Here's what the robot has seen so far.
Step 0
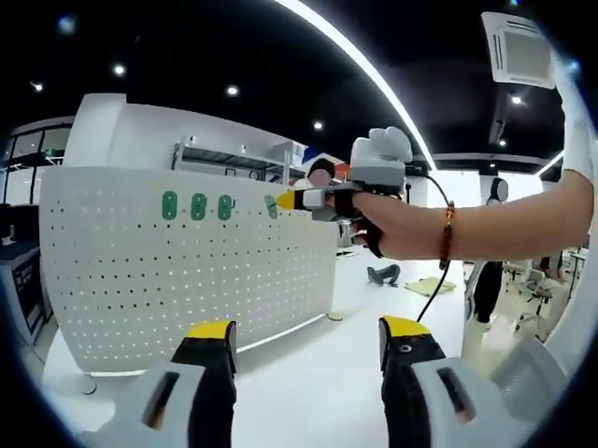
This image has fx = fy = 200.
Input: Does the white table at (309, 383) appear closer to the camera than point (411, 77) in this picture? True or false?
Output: true
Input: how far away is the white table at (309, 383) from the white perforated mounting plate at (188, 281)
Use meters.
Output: 0.29
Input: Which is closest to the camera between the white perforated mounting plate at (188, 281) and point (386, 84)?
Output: white perforated mounting plate at (188, 281)
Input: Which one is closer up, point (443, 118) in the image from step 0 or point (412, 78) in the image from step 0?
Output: point (412, 78) in the image from step 0
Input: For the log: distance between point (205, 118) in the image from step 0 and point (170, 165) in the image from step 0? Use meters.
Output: 0.90
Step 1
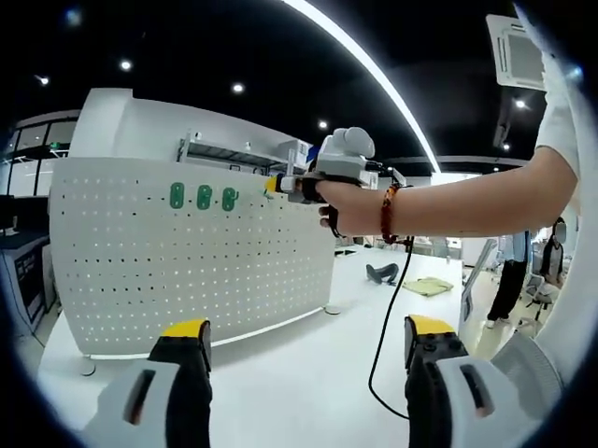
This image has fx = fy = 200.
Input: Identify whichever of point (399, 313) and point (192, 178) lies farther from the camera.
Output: point (399, 313)
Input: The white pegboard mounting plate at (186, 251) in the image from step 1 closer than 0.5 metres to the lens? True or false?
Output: true
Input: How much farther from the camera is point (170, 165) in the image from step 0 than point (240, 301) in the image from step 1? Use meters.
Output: 1.70
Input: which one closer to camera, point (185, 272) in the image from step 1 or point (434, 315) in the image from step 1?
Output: point (185, 272) in the image from step 1
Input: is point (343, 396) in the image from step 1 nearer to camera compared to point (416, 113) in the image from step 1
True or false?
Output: true
